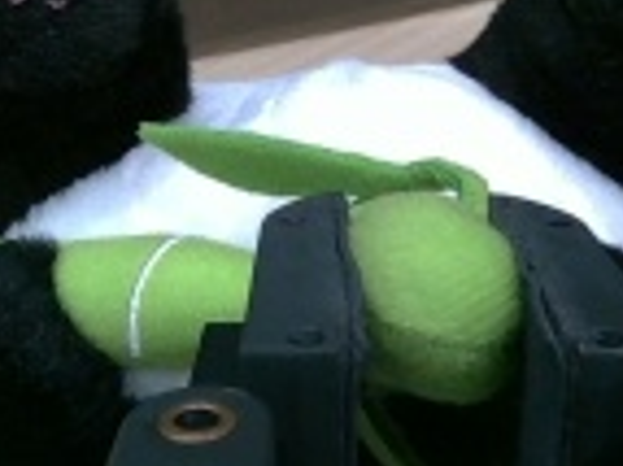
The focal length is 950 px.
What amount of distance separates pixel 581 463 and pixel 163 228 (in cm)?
7.8

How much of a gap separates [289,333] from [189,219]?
0.216 feet

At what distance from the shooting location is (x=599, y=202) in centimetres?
14.5

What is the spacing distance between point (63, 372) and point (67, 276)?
1.4cm

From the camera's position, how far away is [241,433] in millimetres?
69

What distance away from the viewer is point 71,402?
12.3 cm

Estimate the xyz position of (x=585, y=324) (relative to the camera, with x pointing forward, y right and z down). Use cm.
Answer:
(7.9, 2.3, 0.8)

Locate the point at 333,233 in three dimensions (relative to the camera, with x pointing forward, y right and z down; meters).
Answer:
(0.096, 0.002, 0.000)

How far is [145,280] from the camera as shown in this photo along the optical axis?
0.351 ft

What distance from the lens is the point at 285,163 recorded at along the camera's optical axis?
124mm

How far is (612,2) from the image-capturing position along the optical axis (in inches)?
5.44

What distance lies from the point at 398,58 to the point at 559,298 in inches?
9.52

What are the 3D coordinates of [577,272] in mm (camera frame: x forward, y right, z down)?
(89, 25, 4)

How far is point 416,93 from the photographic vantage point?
15.1 centimetres

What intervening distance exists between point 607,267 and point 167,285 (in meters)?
0.047

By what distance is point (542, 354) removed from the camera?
0.267ft

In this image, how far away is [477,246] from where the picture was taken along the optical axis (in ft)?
0.311
